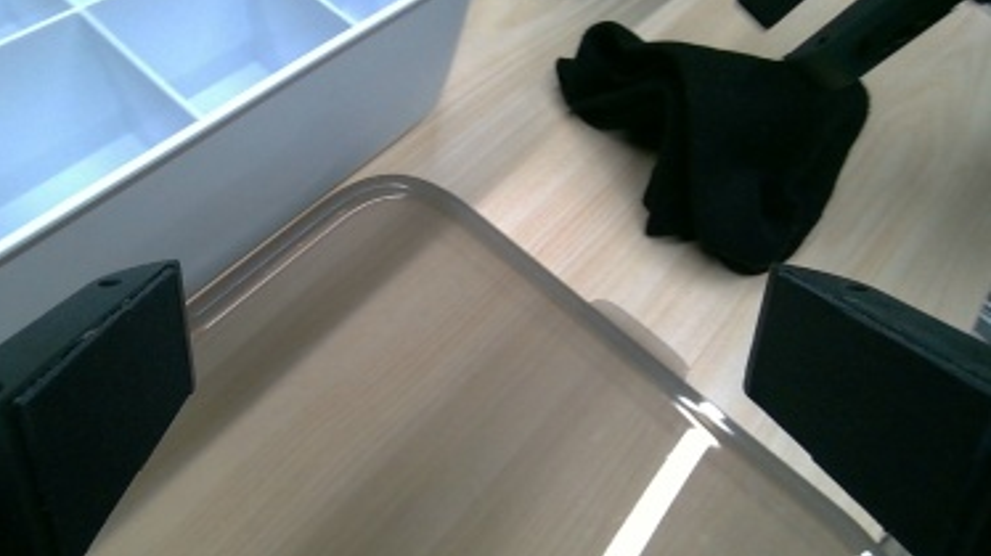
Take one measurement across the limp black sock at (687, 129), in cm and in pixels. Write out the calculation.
Real span ≈ 13.2 cm
Endpoints: (557, 75), (831, 190)
Span in pixels = √((831 - 557)² + (190 - 75)²) = 297 px
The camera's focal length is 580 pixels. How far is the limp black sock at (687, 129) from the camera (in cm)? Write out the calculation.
Distance from the camera = focal length · real span / span in pixels = 580 · 13.2 / 297 = 25.8 cm
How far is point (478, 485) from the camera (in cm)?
18.0
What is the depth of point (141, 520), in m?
0.163
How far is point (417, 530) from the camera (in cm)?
17.1
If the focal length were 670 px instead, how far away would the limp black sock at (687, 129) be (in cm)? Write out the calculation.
Distance from the camera = focal length · real span / span in pixels = 670 · 13.2 / 297 = 29.8 cm
